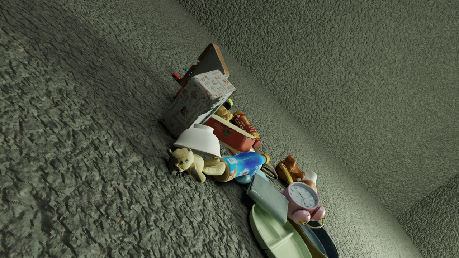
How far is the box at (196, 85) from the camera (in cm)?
89.9
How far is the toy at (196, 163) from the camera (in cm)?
76.0
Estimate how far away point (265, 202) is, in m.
0.884
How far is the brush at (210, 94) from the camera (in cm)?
115.2
